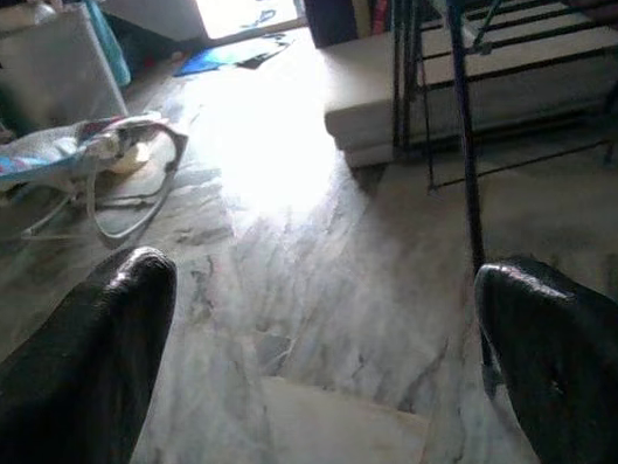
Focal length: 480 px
Estimate depth: the baby bouncer at (x=76, y=161).
Answer: 49.0 in.
Give the depth of the point at (x=391, y=429) relative to the camera.
Answer: 30.8 in.
How far into the scene is the point at (x=353, y=285), counting from the camera?
Answer: 41.2 in.
Let me know the depth of the point at (x=396, y=454).
Answer: 29.5 in.
Which would the camera see as farther away: the point at (x=200, y=246) or the point at (x=522, y=337)?
Answer: The point at (x=200, y=246).
I'm wondering how far the baby bouncer at (x=76, y=161) is from the point at (x=522, y=337).
Answer: 53.0 in.
Next, the distance between the point at (x=465, y=350) and the point at (x=353, y=285).
Answer: 11.0 in.
